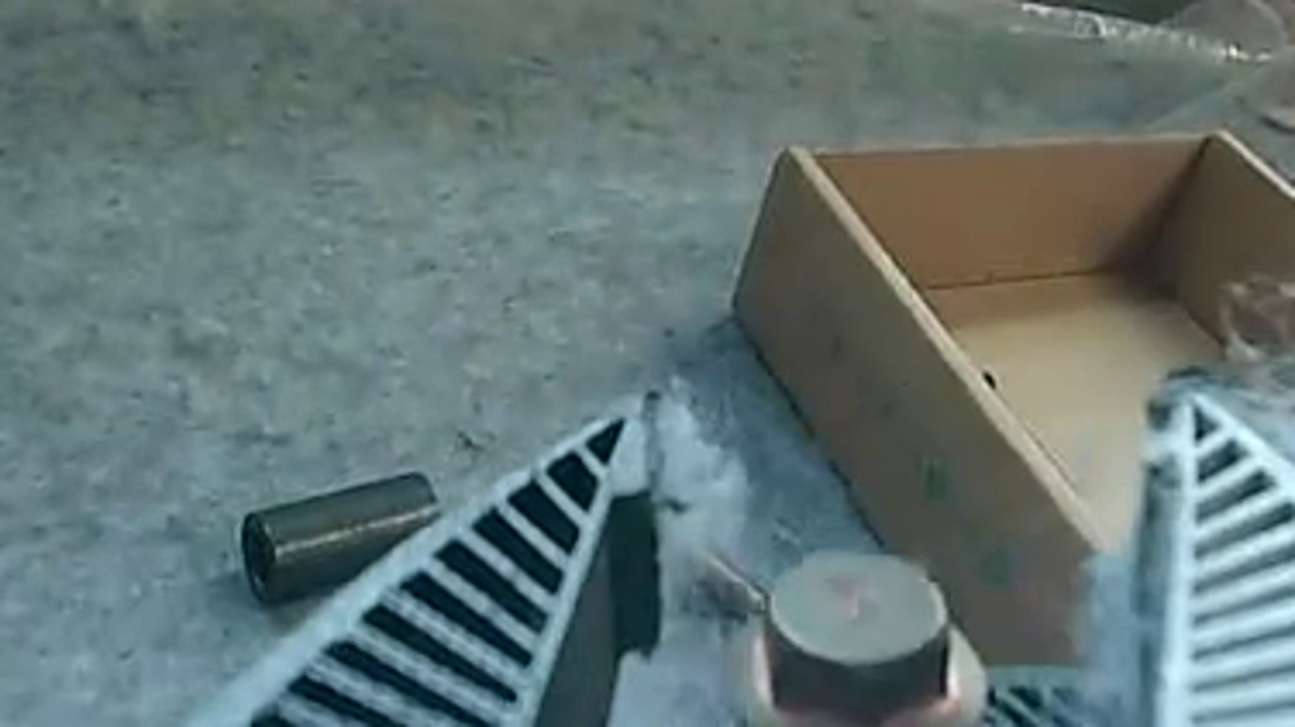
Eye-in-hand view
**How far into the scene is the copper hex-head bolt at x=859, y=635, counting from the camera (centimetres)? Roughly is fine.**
The copper hex-head bolt at x=859, y=635 has a depth from the camera of 12 centimeters.

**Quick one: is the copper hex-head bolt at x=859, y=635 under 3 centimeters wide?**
yes

